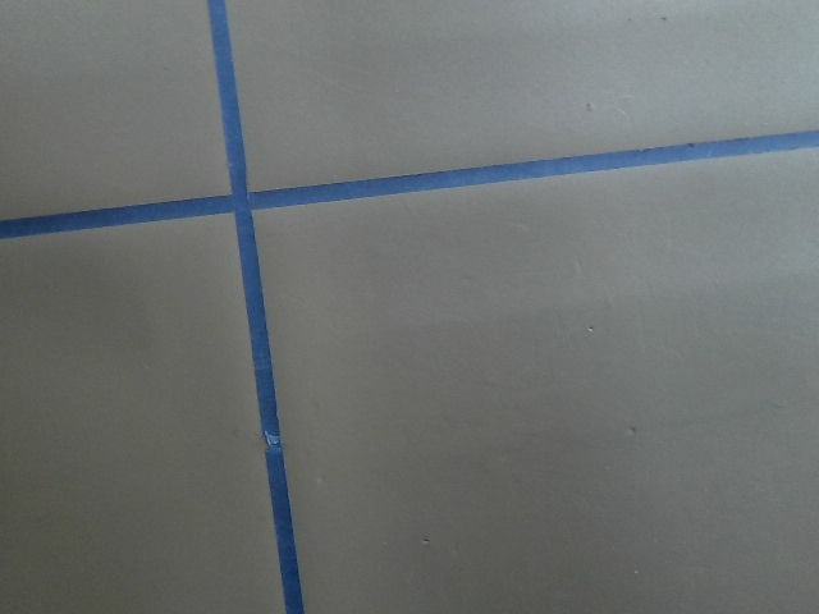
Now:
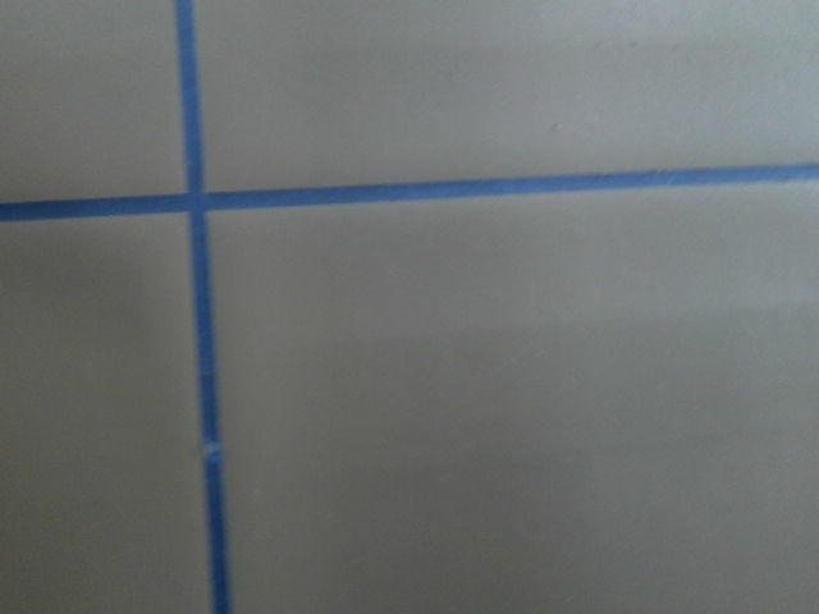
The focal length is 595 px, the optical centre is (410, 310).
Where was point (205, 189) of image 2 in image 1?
[249, 190]
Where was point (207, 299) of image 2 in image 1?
[259, 297]
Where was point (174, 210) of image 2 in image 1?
[220, 211]
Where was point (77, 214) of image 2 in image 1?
[129, 220]
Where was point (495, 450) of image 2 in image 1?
[549, 431]
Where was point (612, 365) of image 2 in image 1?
[661, 340]
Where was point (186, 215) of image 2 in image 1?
[232, 216]
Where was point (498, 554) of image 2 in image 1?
[557, 534]
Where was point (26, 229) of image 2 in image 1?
[81, 238]
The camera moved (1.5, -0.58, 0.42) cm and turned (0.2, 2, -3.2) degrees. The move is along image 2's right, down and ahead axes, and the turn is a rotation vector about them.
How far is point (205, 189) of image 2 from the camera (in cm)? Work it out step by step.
Same point in image 1: (249, 190)
Lens distortion: small
Without the rotation = (249, 190) rotated by (-0.2, -2, 3.2) degrees = (234, 182)
Disparity in x = 234 - 205 = 29 px
Pixels from centre = 234 - 410 = -176 px
Depth = (focal length * move right - pixels from centre * move ahead) / disparity = (595 * 1.5 - (-176) * 0.42) / 29 = (892.5 - (-73.92)) / 29 = 966.42 / 29 = 33.3 cm
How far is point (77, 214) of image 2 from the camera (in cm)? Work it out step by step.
Same point in image 1: (129, 220)
Lens distortion: small
Without the rotation = (129, 220) rotated by (-0.2, -2, 3.2) degrees = (109, 204)
Disparity in x = 109 - 77 = 32 px
Pixels from centre = 109 - 410 = -301 px
Depth = (focal length * move right - pixels from centre * move ahead) / disparity = (595 * 1.5 - (-301) * 0.42) / 32 = (892.5 - (-126.42)) / 32 = 1018.92 / 32 = 31.8 cm
